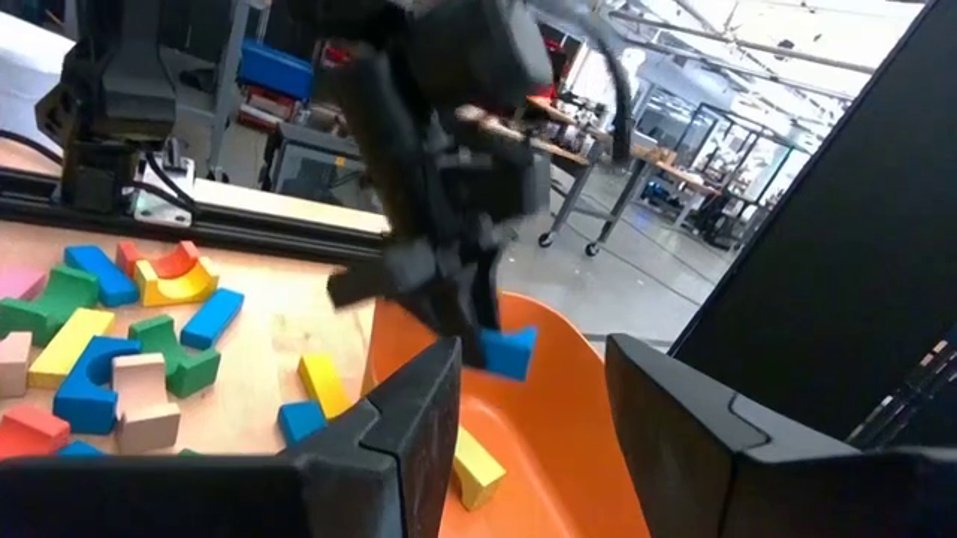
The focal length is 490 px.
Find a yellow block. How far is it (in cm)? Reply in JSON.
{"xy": [87, 323], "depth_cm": 34.6}
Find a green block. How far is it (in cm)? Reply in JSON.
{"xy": [190, 371], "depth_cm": 34.1}
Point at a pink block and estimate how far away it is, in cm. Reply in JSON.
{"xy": [21, 281], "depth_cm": 35.7}
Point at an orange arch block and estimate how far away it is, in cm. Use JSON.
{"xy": [190, 289], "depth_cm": 43.5}
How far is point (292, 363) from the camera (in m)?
0.419
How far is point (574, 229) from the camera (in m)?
4.041
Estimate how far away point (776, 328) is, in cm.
121.3
